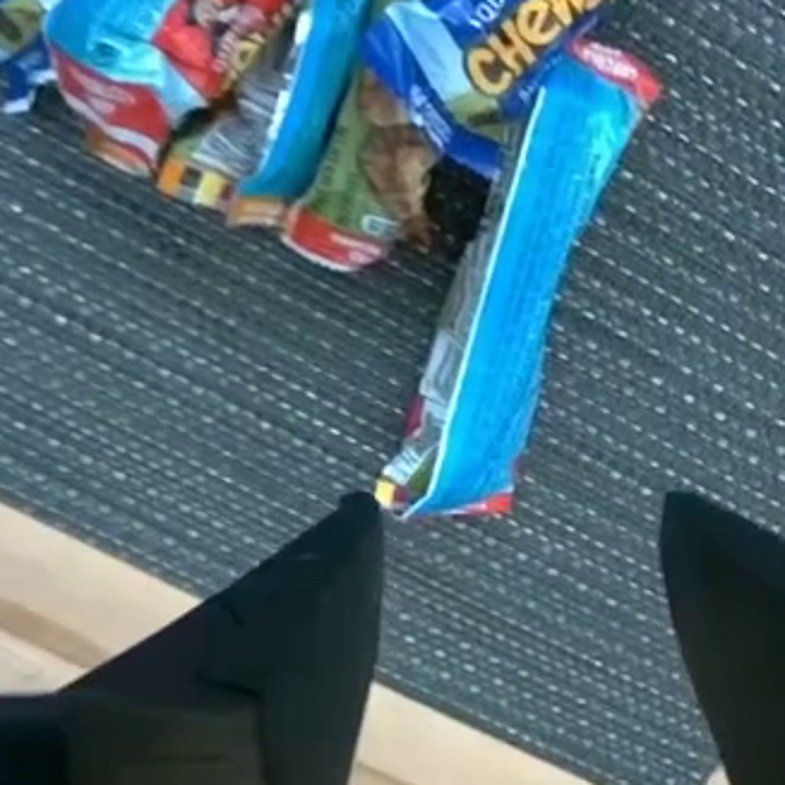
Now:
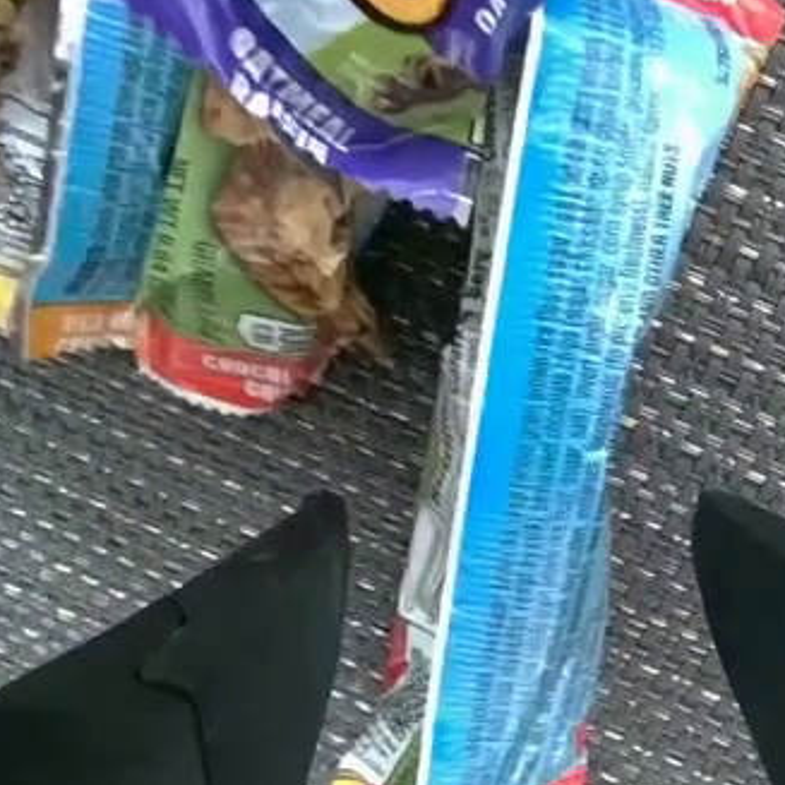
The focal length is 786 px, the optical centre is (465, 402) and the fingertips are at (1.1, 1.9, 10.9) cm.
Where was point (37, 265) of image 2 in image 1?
[249, 173]
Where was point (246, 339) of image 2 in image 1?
[362, 227]
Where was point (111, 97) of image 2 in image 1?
[312, 89]
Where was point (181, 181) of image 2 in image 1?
[342, 138]
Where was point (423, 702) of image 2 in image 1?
[434, 439]
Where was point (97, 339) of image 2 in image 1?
[258, 219]
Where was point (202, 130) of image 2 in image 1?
[358, 113]
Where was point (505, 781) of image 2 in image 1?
[475, 480]
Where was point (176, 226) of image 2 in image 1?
[337, 162]
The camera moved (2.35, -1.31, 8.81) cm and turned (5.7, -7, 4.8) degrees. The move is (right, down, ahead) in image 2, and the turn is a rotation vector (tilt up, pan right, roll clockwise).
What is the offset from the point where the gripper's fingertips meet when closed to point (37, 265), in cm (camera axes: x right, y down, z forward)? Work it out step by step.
Match in image 1: (249, 173)
Lens distortion: small
With the camera's turn undone = (249, 173) rotated by (-5.7, 7, -4.8) degrees = (339, 274)
Shift in x = 339 − 37 = 302 px
Pixels from centre = 339 − 465 = -126 px
Depth = (focal length × move right − pixels from centre × move ahead) / shift = (786 × 2.35 − (-126) × 8.81) / 302 = (1847.1 − (-1110.06)) / 302 = 2957.16 / 302 = 9.8 cm
Right of the camera = (x − centre x) × depth / focal length = (37 − 465) × 9.8 / 786 = -5.3 cm
Down from the camera = (y − centre y) × depth / focal length = (265 − 402) × 9.8 / 786 = -1.7 cm
From the fingertips = (right, down, depth) − fingertips = (-5.3, -1.7, 9.8) − (1.1, 1.9, 10.9) = (-6.4, -3.6, -1.1) cm
If I closed now, would that point be between the fingertips? no
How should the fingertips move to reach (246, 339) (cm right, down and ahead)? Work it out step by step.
Match in image 1: (362, 227)
Lens distortion: small
With the camera's turn undone = (362, 227) rotated by (-5.7, 7, -4.8) degrees = (449, 314)
Shift in x = 449 − 246 = 203 px
Pixels from centre = 449 − 465 = -16 px
Depth = (focal length × move right − pixels from centre × move ahead) / shift = (786 × 2.35 − (-16) × 8.81) / 203 = (1847.1 − (-140.96)) / 203 = 1988.06 / 203 = 9.8 cm
Right of the camera = (x − centre x) × depth / focal length = (246 − 465) × 9.8 / 786 = -2.7 cm
Down from the camera = (y − centre y) × depth / focal length = (339 − 402) × 9.8 / 786 = -0.8 cm
From the fingertips = (right, down, depth) − fingertips = (-2.7, -0.8, 9.8) − (1.1, 1.9, 10.9) = (-3.8, -2.7, -1.1) cm
If I closed now, would that point be between the fingertips? no
